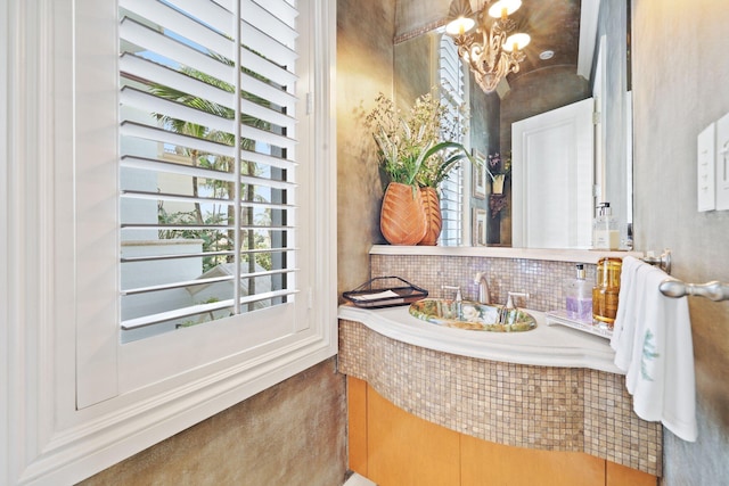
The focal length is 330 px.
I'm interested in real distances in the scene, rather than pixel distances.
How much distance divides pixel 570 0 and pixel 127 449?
6.73 ft

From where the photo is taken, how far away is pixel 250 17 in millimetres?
1012

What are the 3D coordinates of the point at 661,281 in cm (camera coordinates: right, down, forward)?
(43, 6, 48)

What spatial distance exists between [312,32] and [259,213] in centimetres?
71

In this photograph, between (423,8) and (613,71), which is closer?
(613,71)

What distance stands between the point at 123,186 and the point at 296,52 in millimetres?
731

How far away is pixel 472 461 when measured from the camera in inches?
42.2

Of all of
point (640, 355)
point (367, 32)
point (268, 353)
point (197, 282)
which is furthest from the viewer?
point (367, 32)

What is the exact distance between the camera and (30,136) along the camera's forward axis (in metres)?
0.61

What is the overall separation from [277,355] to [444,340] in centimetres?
55

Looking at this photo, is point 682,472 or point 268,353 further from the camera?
point 268,353

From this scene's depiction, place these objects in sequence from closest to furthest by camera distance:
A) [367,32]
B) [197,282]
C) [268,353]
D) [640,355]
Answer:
1. [640,355]
2. [197,282]
3. [268,353]
4. [367,32]

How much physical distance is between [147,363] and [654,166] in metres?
1.35

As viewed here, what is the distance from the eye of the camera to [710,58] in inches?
20.1

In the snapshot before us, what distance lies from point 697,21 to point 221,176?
3.35 ft

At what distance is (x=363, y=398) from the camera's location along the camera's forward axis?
4.51 feet

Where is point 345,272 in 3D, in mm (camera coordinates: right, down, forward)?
(-81, 127, 1431)

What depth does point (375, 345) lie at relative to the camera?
48.4 inches

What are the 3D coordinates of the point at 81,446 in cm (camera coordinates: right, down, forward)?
(-57, 41, 67)

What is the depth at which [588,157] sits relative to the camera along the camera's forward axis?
1251 millimetres

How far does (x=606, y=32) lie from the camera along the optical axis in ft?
4.02

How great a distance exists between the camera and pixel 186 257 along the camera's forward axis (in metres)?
0.83
